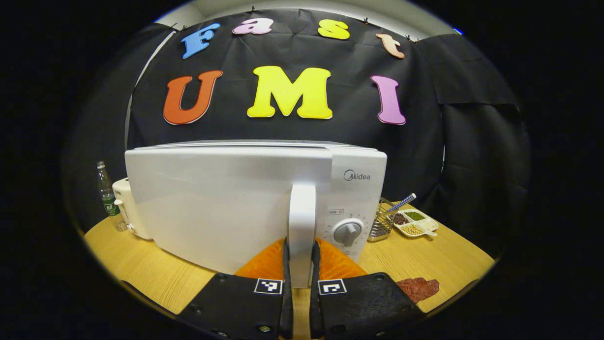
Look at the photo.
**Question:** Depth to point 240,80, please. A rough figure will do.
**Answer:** It's roughly 54 cm from the lens.

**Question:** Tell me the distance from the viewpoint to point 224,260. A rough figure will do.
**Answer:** Maybe 16 cm.

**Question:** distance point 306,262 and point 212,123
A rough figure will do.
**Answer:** Around 66 cm, point to point.

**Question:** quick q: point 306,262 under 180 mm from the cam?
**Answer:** yes

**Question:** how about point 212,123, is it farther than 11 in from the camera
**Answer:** yes

